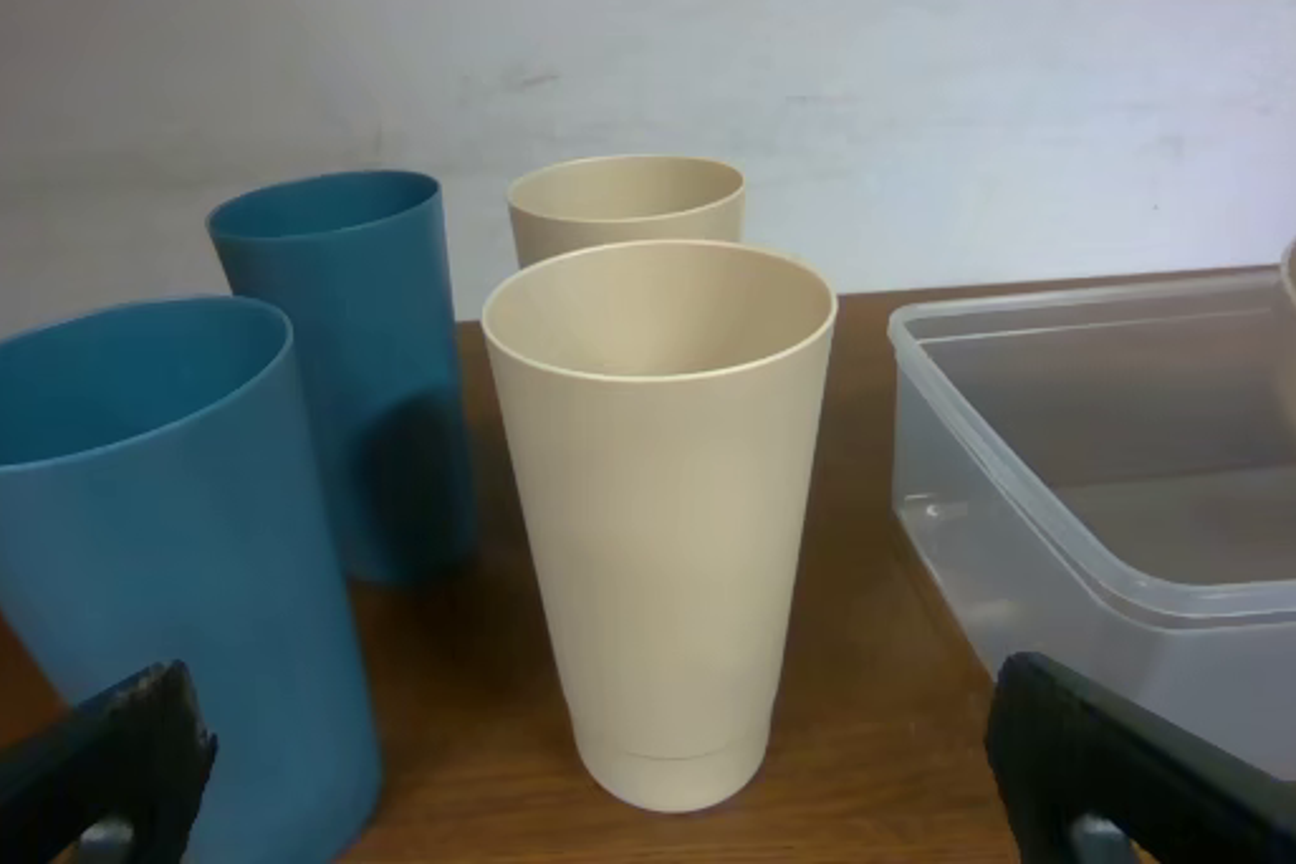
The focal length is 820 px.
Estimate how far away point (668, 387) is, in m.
0.173
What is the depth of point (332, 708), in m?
0.238
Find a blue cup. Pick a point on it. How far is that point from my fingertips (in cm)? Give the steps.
Where the fingertips would meet: pixel (598, 701), depth ~ 9.5 cm
Blue cup: pixel (332, 241), depth ~ 28.2 cm
Ahead = object depth - fingertip depth = 28.2 - 9.5 = 18.7 cm
Right of the fingertips ~ -9.3 cm
Down from the fingertips ~ -9.2 cm
Straight-line distance = sqrt(ahead**2 + right**2 + down**2) = sqrt(18.7**2 + (-9.3)**2 + (-9.2)**2) = 22.8 cm
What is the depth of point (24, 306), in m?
0.616
